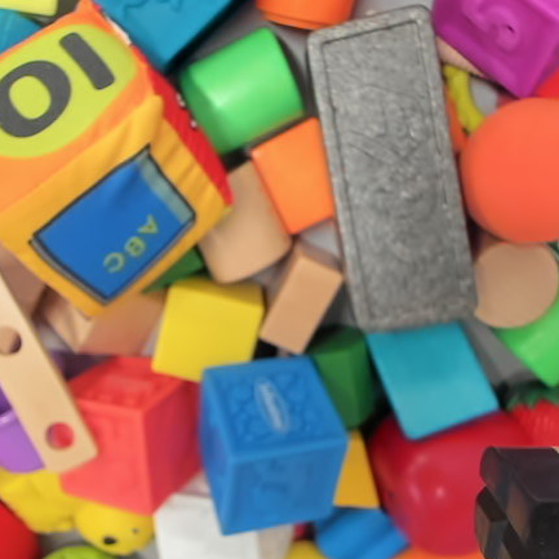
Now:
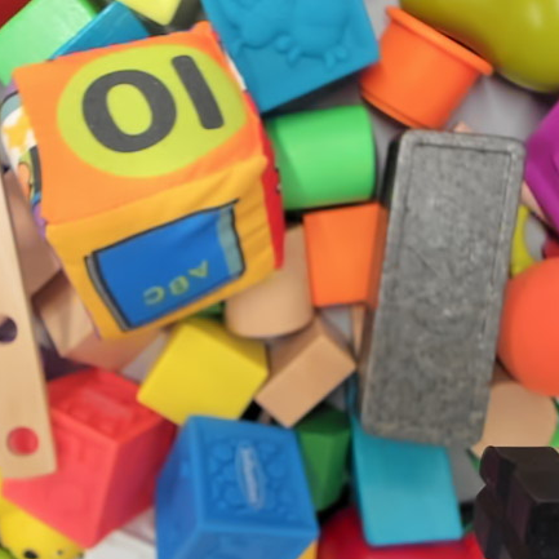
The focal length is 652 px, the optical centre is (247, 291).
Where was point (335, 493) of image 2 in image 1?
[369, 405]
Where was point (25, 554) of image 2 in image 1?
[104, 541]
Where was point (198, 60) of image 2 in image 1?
[82, 33]
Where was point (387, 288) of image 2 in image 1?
[341, 190]
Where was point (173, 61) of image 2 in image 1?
[61, 42]
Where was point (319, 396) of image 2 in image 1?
[319, 316]
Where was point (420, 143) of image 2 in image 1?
[326, 42]
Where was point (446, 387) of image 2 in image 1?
[427, 266]
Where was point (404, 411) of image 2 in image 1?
[395, 301]
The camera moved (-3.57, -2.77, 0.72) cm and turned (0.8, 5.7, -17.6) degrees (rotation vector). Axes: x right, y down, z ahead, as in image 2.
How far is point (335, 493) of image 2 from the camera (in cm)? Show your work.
In image 1: (369, 405)
Lens distortion: small
With the camera's turn undone = (369, 405) rotated by (-0.8, -5.7, 17.6) degrees = (263, 435)
Parallax in x = 263 - 335 = -72 px
Pixels from centre = 263 - 247 = 16 px
Depth = (focal length · move right - pixels from centre · move ahead) / parallax = (652 · (-3.57) - 16 · 0.72) / (-72) = (-2327.64 - 11.52) / (-72) = -2339.16 / (-72) = 32.5 cm
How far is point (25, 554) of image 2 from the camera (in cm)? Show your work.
In image 1: (104, 541)
Lens distortion: small
With the camera's turn undone = (104, 541) rotated by (-0.8, -5.7, 17.6) degrees = (-40, 493)
Parallax in x = -40 - 25 = -65 px
Pixels from centre = -40 - 247 = -287 px
Depth = (focal length · move right - pixels from centre · move ahead) / parallax = (652 · (-3.57) - (-287) · 0.72) / (-65) = (-2327.64 - (-206.64)) / (-65) = -2121 / (-65) = 32.6 cm
